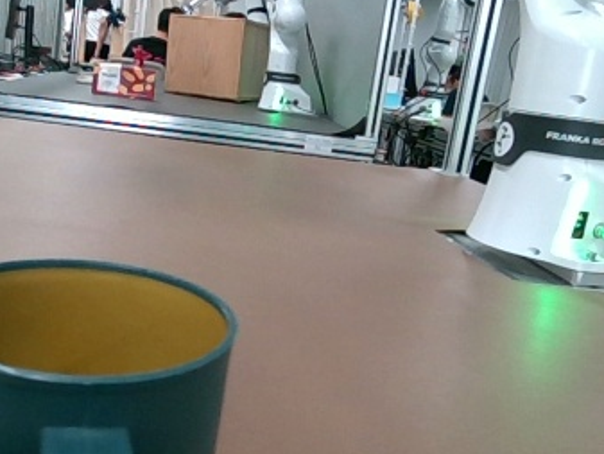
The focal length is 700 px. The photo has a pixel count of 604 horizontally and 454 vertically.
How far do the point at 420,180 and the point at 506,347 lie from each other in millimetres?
785

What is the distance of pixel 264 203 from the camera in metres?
0.85

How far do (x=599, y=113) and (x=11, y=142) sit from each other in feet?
2.58

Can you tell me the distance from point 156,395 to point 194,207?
0.63m

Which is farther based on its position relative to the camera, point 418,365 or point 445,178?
point 445,178

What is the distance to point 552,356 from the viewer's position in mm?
489

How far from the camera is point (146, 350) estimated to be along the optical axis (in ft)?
0.64

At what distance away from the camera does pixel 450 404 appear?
0.38 meters

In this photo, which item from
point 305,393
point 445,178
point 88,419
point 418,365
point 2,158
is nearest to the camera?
point 88,419

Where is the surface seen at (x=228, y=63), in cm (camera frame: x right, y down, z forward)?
(-29.1, -63.7, 269.1)

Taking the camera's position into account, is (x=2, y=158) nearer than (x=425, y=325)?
No

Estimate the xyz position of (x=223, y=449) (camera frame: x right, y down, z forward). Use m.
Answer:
(-0.034, 0.095, 0.298)

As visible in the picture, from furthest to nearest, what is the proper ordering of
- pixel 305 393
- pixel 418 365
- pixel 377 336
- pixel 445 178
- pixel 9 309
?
pixel 445 178, pixel 377 336, pixel 418 365, pixel 305 393, pixel 9 309

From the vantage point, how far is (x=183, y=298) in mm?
191

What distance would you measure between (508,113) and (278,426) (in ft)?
1.67

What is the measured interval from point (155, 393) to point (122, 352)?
59mm

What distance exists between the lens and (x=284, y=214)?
2.648ft

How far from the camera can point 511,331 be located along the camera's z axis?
0.53 metres

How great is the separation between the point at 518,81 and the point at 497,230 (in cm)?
15.1

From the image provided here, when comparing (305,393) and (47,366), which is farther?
(305,393)

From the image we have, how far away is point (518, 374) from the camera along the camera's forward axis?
1.457 feet

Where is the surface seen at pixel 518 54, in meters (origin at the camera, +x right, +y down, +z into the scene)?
(0.216, -0.175, 0.737)

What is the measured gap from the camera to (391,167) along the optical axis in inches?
54.00
